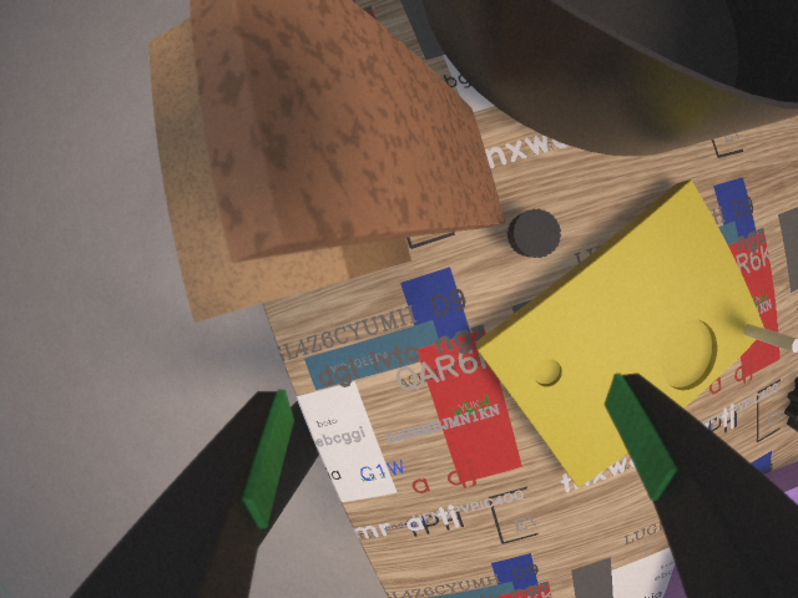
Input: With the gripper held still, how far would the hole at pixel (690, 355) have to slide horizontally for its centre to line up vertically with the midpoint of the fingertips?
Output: Around 5.3 in.
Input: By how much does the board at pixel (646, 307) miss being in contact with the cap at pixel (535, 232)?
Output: Around 0.7 in.
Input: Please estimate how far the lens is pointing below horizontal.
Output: Around 80°.
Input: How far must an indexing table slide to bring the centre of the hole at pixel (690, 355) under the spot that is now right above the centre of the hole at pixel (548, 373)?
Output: Around 3.3 in.
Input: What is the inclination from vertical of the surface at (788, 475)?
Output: Around 0°.
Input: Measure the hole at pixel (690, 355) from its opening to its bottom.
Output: Around 0.2 in.
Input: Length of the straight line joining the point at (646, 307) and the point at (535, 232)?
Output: Around 2.8 in.
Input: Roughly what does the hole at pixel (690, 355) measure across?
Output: Around 1.6 in.
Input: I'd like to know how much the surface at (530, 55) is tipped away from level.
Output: Around 87°.
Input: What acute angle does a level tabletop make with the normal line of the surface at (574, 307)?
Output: Around 90°.
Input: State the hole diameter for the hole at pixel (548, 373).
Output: Around 0.6 in.
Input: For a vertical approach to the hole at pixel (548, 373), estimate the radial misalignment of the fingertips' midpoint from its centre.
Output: Around 2.2 in.
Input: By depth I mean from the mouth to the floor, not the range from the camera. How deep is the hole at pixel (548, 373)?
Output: Around 0.2 in.
